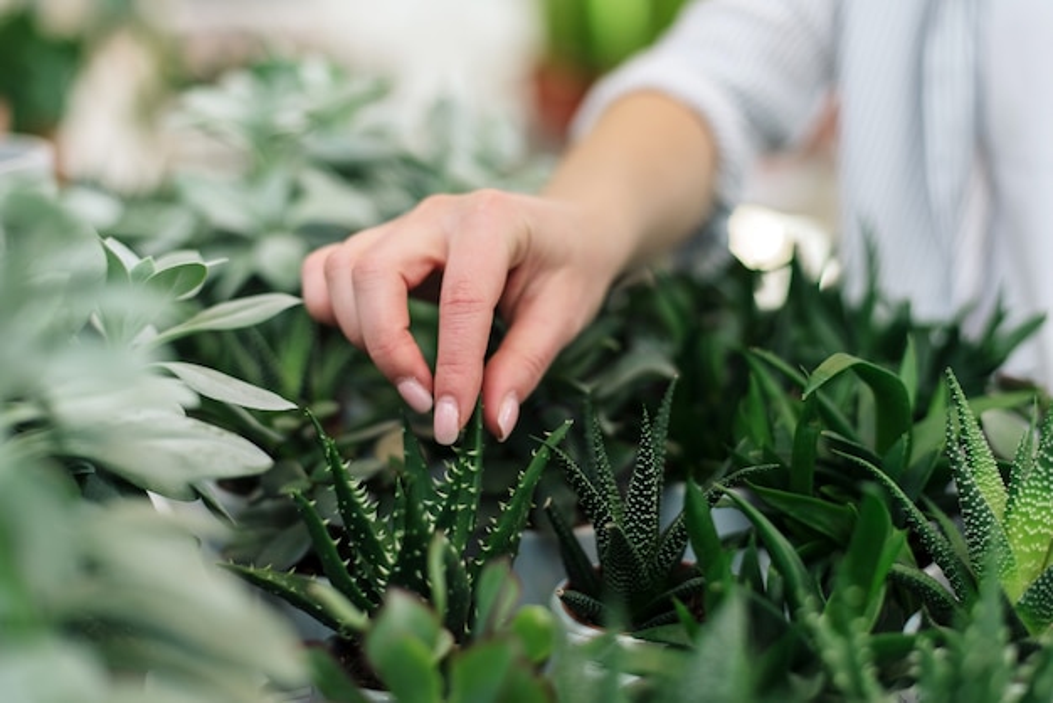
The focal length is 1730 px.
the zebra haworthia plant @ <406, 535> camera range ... 50.5 cm
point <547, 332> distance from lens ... 63.9 cm
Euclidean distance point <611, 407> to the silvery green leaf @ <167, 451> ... 23.9 cm
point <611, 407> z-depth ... 65.5 cm
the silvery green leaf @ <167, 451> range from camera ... 45.2 cm
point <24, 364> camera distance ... 41.0 cm
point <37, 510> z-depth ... 38.7 cm
